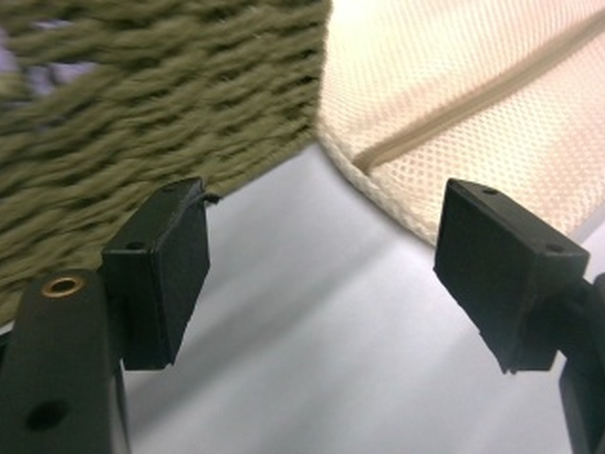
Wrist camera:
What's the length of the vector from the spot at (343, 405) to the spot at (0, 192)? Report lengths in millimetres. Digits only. 107
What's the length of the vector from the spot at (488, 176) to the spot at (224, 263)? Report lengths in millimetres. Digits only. 112
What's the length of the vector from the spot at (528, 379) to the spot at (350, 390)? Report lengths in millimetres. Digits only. 57
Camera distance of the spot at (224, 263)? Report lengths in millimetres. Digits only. 144
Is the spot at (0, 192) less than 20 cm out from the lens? Yes.
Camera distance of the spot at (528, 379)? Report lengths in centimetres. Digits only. 12.9
